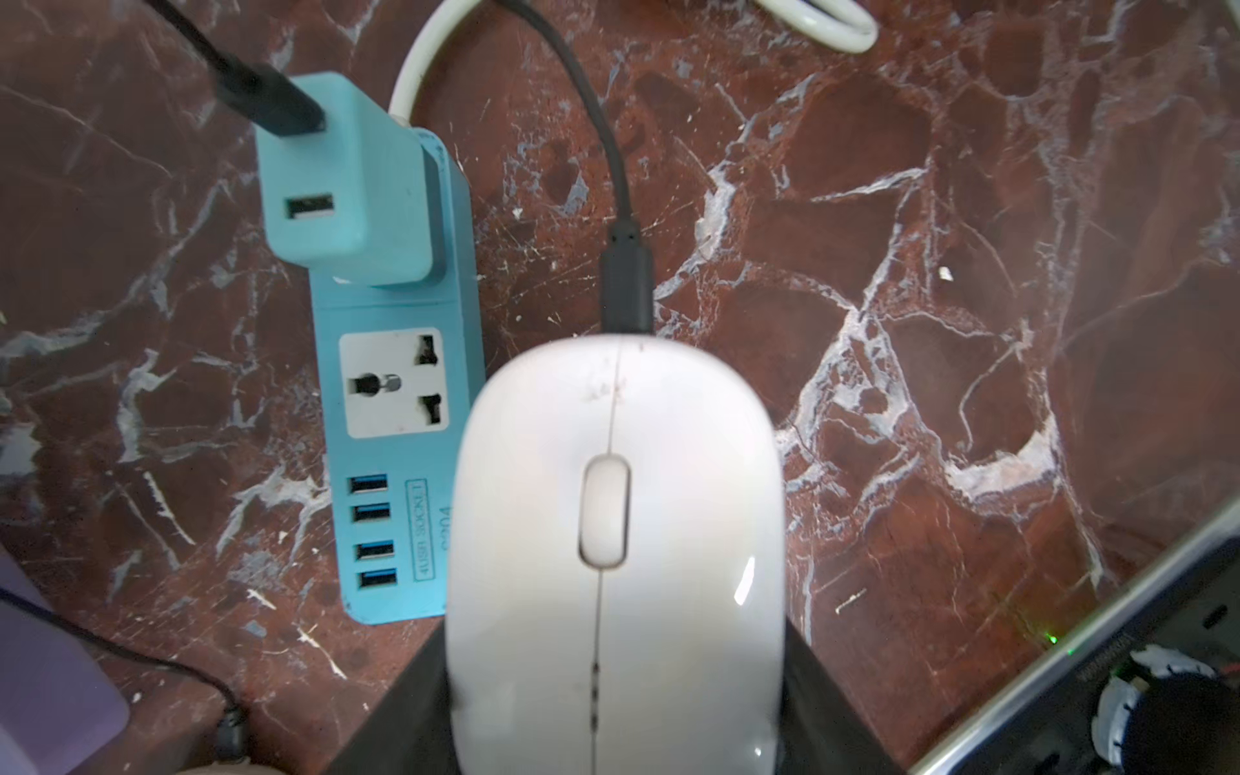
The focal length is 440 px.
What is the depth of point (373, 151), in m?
0.111
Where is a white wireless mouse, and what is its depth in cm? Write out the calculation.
Location: (613, 625)
Opposite edges: (451, 555), (784, 555)
Span in the image = 784 − 451 = 333 px
Real span ≈ 5.4 cm
Distance from the camera = focal length × real span ÷ span in the image = 440 × 5.4 ÷ 333 = 7.1 cm
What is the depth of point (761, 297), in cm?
19.7
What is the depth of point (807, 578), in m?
0.204
